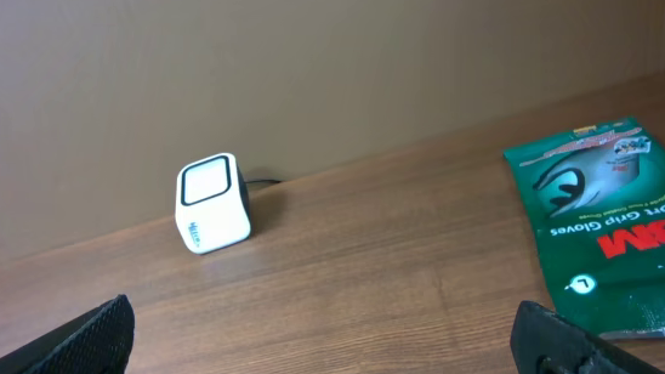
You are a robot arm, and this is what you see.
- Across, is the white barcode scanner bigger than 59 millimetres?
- Yes
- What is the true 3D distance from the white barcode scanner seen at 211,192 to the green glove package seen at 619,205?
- Approximately 446 millimetres
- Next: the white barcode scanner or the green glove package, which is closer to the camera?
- The green glove package
